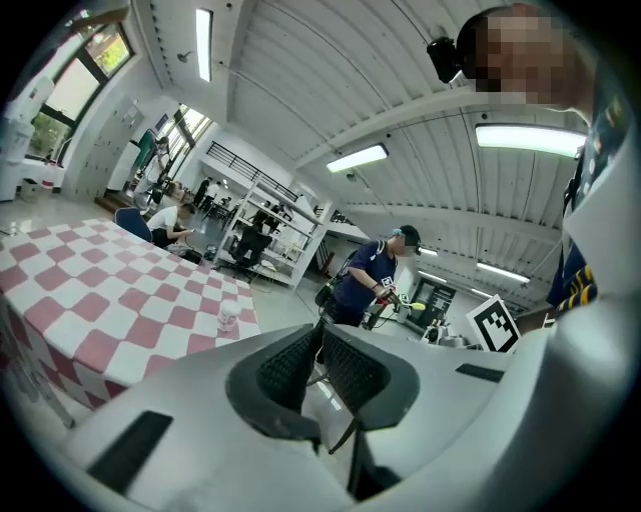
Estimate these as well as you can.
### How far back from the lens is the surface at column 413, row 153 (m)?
Roughly 1.66 m.

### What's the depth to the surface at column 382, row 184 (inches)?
Maybe 107 in.

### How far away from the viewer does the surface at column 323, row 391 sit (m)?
Around 1.17 m.

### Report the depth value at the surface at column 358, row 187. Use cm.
Maybe 330 cm.

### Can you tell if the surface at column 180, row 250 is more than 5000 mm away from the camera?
no

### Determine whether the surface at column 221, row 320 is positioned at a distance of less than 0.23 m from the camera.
no

